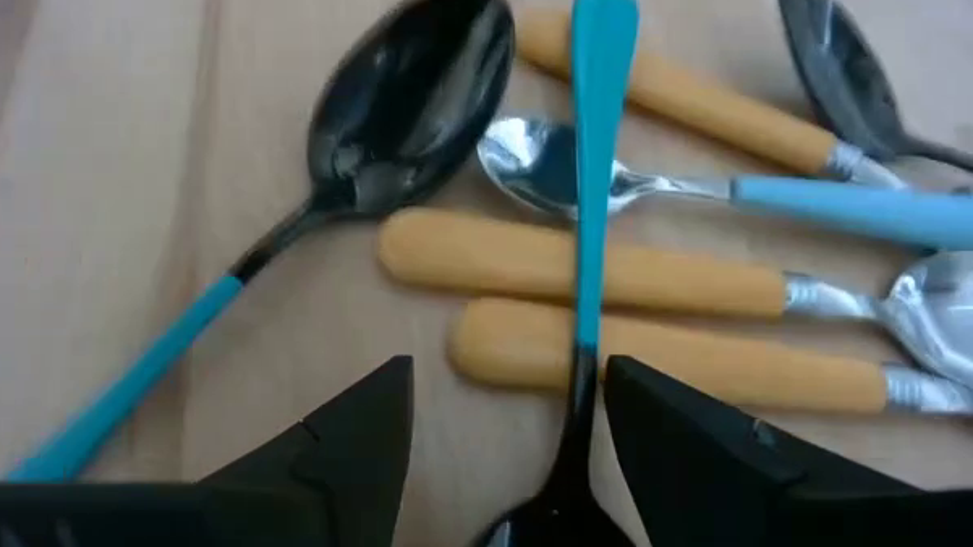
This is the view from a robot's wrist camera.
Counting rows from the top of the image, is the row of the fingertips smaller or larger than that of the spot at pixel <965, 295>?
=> The row number is larger for the fingertips.
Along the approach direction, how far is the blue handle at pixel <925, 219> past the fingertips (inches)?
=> Around 1.5 in to go.
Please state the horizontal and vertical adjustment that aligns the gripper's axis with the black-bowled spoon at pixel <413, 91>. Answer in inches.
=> It's 0.8 in left and 2.2 in up.
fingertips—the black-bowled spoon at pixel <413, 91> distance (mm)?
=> My estimate: 68 mm.
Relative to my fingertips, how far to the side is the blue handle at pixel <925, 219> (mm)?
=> About 114 mm right, I think.
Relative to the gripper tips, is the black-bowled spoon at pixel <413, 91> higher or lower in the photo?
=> In the photo, the black-bowled spoon at pixel <413, 91> appears higher than the gripper tips.
